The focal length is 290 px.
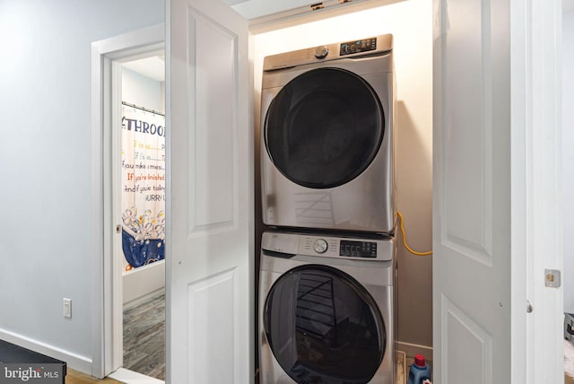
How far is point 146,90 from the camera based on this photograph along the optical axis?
141 inches

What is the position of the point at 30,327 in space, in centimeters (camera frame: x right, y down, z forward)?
(-193, 101, 220)

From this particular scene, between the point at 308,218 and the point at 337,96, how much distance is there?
601 mm

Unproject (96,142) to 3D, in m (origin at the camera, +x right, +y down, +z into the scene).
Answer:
(-1.22, -0.32, 1.88)

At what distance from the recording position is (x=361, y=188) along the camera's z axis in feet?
4.35

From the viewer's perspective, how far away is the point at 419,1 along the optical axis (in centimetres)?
190

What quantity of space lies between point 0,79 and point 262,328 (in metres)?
2.78

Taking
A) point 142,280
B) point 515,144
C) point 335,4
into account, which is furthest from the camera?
point 142,280

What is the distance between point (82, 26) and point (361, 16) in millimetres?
1899

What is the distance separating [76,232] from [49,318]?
69 centimetres

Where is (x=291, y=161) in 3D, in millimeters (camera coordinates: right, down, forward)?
(20, -152, 1480)

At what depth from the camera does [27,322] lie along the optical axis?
7.27ft

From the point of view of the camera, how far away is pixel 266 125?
1.52m

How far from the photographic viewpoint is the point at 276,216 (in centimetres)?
150

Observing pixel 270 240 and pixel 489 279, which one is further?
pixel 270 240

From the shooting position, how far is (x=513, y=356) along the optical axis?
0.69 meters

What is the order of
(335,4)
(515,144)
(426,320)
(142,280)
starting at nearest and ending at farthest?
(515,144), (335,4), (426,320), (142,280)

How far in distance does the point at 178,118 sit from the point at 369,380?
137 cm

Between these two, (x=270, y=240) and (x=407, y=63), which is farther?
(x=407, y=63)

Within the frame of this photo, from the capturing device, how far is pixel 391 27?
1.97 meters

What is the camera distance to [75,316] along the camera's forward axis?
199 centimetres

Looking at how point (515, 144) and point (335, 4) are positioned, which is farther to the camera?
point (335, 4)

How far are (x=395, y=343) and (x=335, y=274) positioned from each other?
0.42m
